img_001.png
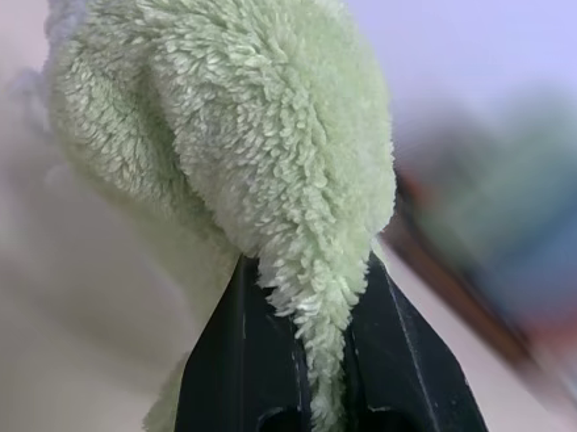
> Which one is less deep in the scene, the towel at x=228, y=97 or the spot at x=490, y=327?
The closer one is the towel at x=228, y=97.
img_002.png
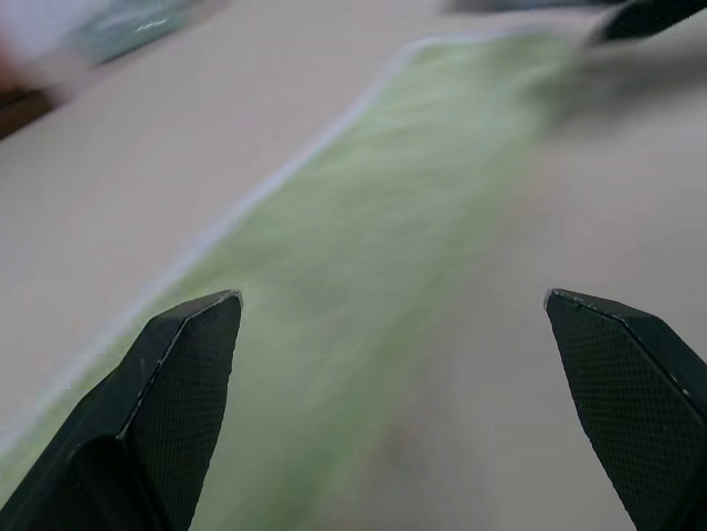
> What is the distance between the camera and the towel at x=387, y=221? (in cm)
Around 20.6 cm.
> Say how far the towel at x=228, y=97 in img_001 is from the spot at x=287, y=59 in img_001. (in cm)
About 1.1 cm.
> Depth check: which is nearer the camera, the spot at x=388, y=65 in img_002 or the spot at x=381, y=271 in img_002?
Should be the spot at x=381, y=271 in img_002.
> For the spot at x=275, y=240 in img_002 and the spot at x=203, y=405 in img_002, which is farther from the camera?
That's the spot at x=275, y=240 in img_002.
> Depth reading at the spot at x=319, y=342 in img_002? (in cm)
About 16.8 cm from the camera.
